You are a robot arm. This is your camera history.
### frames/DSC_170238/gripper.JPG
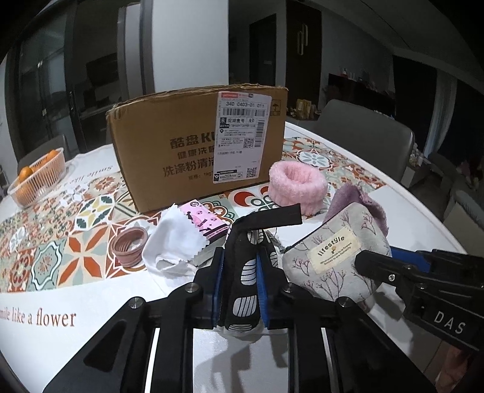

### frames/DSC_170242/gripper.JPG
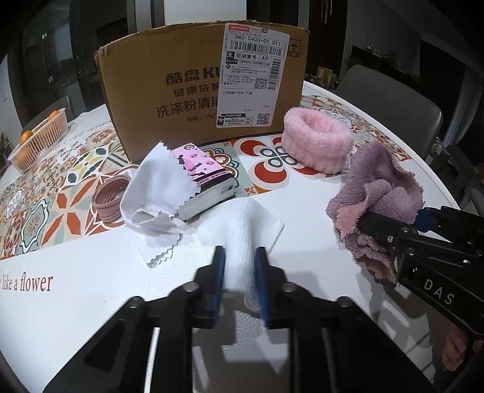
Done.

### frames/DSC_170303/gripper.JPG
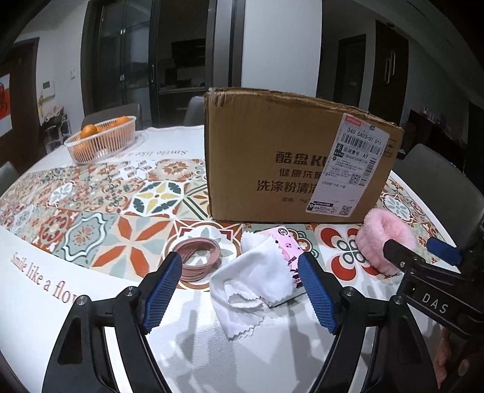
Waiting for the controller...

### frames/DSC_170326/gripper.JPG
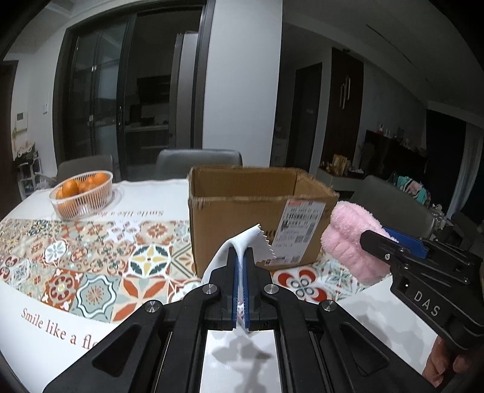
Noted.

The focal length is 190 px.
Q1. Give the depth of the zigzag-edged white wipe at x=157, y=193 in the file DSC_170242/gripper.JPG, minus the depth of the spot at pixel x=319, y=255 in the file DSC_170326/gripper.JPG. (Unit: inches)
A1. -9.3

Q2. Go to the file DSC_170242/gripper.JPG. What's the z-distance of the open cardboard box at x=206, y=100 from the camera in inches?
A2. 6.8

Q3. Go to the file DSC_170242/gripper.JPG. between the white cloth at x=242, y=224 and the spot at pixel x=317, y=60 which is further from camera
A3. spot at pixel x=317, y=60

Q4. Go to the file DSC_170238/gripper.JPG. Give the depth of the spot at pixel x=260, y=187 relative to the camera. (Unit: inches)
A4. 11.3

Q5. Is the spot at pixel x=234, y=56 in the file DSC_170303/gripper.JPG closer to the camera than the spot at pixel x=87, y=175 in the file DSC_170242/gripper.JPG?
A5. no

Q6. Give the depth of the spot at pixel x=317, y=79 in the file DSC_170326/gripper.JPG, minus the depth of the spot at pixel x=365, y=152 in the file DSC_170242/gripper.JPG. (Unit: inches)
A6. 83.3

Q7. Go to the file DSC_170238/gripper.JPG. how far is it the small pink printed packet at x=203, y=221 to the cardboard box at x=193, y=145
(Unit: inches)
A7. 3.6

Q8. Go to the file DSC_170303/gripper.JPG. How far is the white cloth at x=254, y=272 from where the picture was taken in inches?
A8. 5.4

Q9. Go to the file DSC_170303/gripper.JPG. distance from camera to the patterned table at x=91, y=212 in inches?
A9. 9.0

